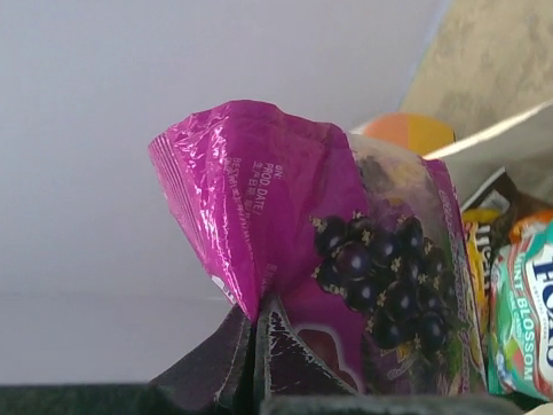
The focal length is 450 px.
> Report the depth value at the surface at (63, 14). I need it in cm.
In this image, the depth of the surface at (63, 14) is roughly 50.9 cm.
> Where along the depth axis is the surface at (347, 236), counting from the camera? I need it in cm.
In camera coordinates, the surface at (347, 236) has a depth of 14.8 cm.
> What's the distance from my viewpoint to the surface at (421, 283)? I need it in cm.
The estimated depth of the surface at (421, 283) from the camera is 15.9 cm.
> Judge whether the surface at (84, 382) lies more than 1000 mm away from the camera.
no
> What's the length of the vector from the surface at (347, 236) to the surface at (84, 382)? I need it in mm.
The real-world distance between the surface at (347, 236) and the surface at (84, 382) is approximately 530 mm.
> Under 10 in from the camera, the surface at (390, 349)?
yes
